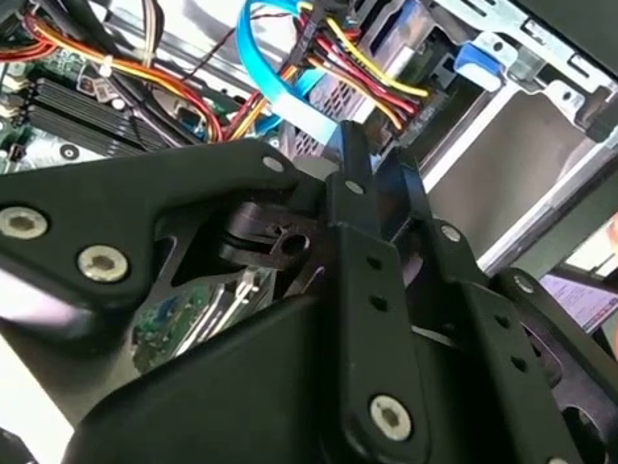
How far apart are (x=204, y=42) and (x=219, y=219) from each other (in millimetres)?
245

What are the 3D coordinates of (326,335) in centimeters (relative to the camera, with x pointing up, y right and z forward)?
(-1.5, 0.3, 8.0)

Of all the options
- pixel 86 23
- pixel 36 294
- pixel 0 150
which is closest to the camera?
pixel 36 294

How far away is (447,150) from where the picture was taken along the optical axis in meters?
0.20

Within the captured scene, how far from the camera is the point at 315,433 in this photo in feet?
0.22

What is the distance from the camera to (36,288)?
6.5 centimetres

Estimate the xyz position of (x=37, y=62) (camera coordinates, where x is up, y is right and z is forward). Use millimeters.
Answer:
(99, -159, 305)

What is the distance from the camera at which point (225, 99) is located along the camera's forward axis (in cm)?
33.6

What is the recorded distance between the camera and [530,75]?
0.575 feet

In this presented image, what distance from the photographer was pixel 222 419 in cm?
6.4

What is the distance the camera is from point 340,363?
0.07 m

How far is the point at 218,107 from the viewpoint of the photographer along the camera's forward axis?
0.34 metres

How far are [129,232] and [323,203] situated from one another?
0.153 feet

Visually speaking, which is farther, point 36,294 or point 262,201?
point 262,201

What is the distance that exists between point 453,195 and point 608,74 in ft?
0.44

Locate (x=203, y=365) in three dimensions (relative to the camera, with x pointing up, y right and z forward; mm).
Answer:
(-17, -14, 69)

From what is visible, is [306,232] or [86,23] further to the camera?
[86,23]

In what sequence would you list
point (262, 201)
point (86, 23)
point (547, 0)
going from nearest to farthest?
point (262, 201) → point (547, 0) → point (86, 23)

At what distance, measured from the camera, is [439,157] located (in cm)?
20.2

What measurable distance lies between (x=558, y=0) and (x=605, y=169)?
0.07 m

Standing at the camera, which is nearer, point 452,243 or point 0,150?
point 452,243

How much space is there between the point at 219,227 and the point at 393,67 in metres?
0.10

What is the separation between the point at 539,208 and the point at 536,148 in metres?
0.05
